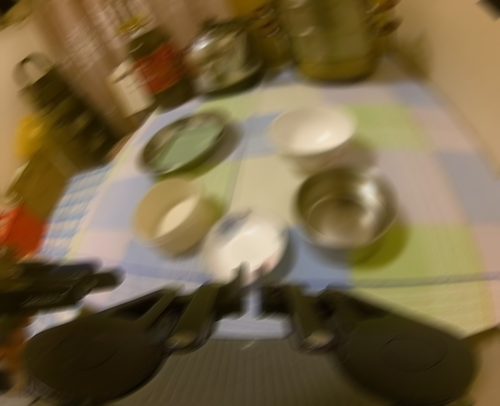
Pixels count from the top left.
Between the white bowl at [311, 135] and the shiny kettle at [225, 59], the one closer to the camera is the white bowl.
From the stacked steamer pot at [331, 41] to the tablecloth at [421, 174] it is 14 inches.
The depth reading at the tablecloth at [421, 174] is 11 inches.
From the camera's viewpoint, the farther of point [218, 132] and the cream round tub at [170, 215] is point [218, 132].
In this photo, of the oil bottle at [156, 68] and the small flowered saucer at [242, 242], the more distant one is the oil bottle.
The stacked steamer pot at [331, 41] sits 15 inches from the camera.
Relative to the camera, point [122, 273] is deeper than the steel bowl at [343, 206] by 2 inches.
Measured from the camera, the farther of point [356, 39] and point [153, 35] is point [153, 35].
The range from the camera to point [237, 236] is 12 inches.
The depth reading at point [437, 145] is 11 inches.
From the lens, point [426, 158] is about 11 inches away.
